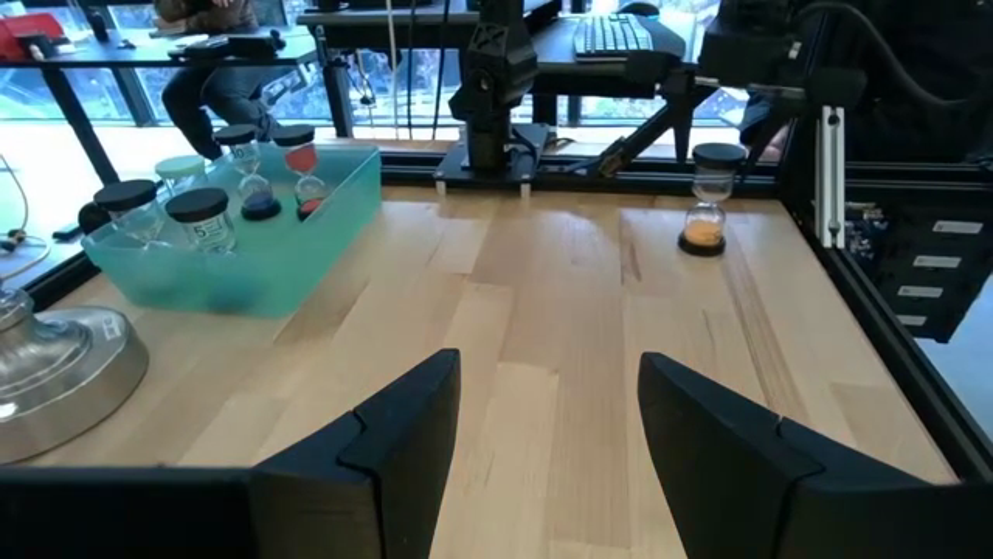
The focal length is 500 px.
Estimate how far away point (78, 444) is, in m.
0.334
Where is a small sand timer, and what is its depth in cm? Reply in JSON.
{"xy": [719, 157], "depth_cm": 44.7}
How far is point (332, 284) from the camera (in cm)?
47.7
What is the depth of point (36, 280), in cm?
46.6
